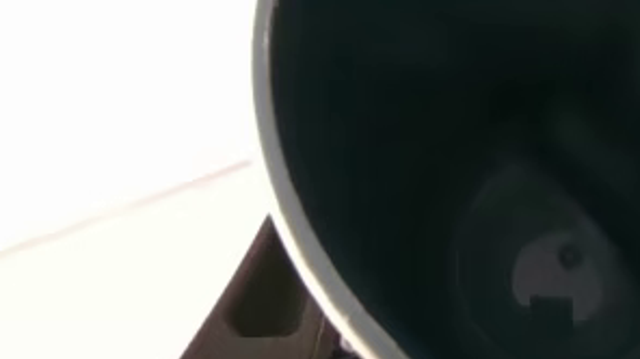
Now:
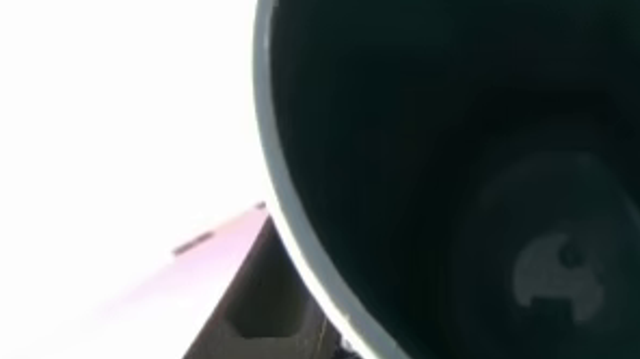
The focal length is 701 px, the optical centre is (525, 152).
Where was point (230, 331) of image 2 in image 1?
on the gripper
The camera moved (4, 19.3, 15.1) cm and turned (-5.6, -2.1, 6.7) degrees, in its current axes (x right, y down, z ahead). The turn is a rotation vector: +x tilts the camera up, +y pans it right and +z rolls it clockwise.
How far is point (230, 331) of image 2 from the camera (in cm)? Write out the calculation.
Same point in image 1: it moves with the camera, so can't triangulate
Depth by eye ~ 8.0 cm
